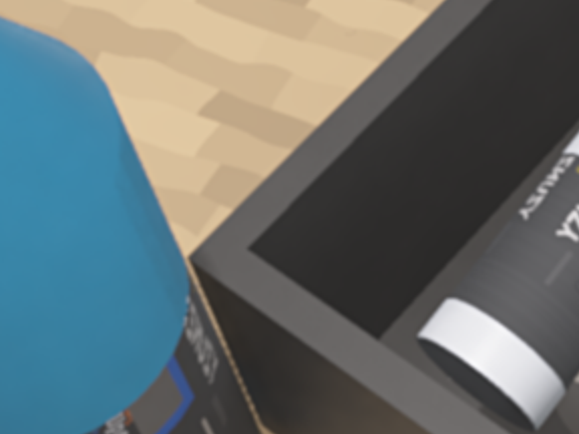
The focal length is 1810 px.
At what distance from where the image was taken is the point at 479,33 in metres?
0.62

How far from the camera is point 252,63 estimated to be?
77.1 centimetres

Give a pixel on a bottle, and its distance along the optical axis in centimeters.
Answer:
[15, 276], 44.8 centimeters

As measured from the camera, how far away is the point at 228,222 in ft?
1.92

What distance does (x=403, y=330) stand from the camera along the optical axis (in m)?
0.69

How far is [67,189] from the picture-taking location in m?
0.45

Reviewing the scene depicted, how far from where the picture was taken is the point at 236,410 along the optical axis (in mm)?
583
